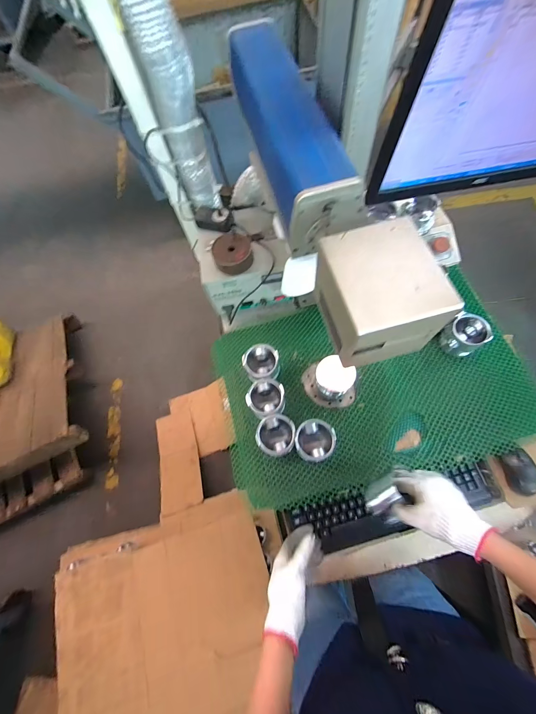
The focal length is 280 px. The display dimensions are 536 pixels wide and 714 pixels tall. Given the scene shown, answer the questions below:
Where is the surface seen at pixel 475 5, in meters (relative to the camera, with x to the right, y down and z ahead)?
(0.226, -0.384, 0.308)

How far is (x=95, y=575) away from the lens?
1.03m

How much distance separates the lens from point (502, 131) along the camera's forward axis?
0.45 m

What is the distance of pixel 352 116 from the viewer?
15.21 inches

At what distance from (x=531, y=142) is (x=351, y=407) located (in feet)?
1.86

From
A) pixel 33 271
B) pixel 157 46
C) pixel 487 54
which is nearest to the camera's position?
pixel 487 54

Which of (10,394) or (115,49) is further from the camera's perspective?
(10,394)

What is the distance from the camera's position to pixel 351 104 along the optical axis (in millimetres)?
374

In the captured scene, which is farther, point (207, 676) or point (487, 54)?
point (207, 676)

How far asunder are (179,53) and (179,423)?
1317mm

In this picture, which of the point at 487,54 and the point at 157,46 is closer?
the point at 487,54

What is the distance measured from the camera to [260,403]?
0.65 metres

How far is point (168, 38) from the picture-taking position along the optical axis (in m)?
0.45

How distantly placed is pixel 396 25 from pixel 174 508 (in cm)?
144.5

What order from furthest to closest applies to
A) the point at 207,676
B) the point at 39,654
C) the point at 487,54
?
1. the point at 39,654
2. the point at 207,676
3. the point at 487,54

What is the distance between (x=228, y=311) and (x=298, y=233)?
0.40 m

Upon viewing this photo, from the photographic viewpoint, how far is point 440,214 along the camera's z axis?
29.18 inches

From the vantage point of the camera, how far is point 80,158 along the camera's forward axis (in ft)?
6.57

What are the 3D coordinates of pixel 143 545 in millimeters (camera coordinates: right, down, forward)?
(-474, 719, 1076)

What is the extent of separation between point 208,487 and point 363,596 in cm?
94.0

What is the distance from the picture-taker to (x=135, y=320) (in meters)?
1.92

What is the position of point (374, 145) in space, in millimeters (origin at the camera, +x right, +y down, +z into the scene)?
(169, -336, 449)

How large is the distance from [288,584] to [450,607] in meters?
0.35
